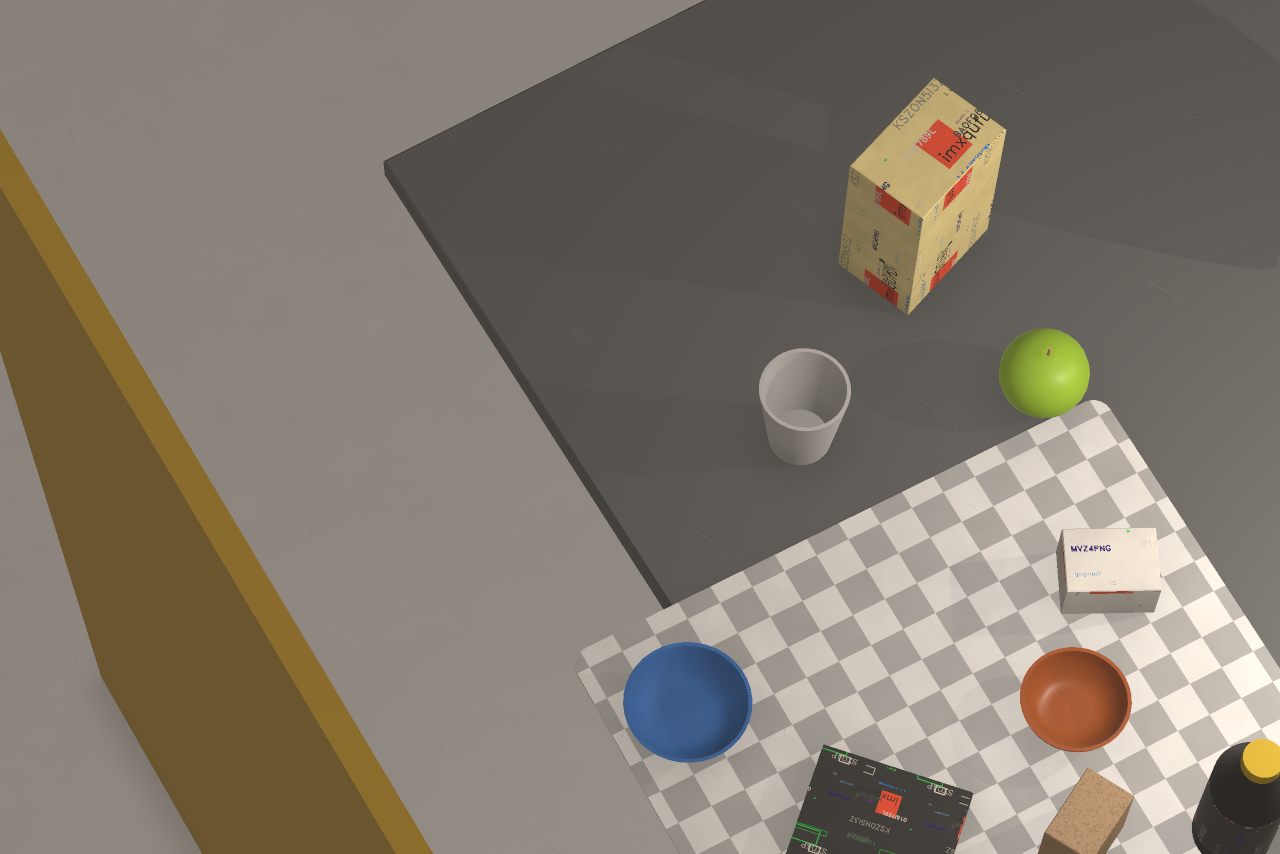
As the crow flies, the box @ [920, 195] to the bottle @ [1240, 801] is 0.53 meters.
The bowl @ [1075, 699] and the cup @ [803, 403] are 0.32 meters apart.
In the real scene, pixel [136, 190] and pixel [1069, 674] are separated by 1.39 meters, point to point.
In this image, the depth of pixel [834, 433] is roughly 3.04 meters.
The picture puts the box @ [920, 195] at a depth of 2.99 meters.
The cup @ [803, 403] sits 3.08 meters from the camera.
